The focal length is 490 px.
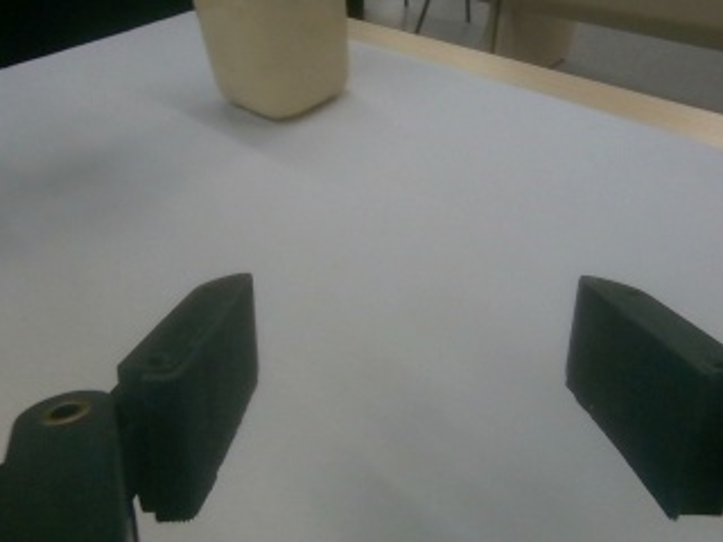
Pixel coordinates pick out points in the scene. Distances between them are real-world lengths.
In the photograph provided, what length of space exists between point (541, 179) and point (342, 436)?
0.197m

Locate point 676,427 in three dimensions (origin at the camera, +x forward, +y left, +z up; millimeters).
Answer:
(70, -46, -23)

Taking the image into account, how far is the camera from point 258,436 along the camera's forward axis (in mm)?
181

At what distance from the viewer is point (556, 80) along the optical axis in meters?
0.437

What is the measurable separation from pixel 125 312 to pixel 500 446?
174 mm

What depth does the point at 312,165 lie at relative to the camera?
0.315 meters

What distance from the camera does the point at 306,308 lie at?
226 mm

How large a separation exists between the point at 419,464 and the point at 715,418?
0.118m

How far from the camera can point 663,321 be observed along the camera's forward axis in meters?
0.079

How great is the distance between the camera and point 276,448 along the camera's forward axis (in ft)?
0.583

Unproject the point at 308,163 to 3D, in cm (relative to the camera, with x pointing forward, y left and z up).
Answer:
(31.6, 3.4, 6.9)

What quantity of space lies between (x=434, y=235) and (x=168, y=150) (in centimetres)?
19.9

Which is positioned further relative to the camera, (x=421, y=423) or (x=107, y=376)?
(x=107, y=376)

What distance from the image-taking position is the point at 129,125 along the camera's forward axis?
0.367m

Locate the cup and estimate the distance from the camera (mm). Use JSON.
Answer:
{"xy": [276, 53], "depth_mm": 320}

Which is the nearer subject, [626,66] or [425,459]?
[425,459]

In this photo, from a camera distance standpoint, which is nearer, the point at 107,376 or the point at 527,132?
the point at 107,376

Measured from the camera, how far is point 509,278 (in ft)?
0.766
